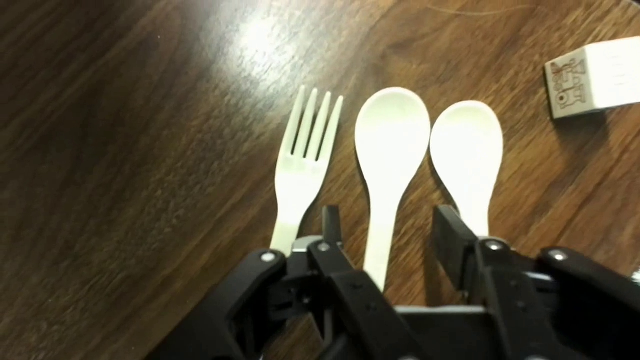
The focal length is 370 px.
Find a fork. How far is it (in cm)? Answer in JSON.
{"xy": [300, 180], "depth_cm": 18.1}
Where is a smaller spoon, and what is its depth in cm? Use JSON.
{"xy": [467, 145], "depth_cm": 18.9}
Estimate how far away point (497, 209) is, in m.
0.198
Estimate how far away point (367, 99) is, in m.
0.190
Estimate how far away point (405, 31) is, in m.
0.192
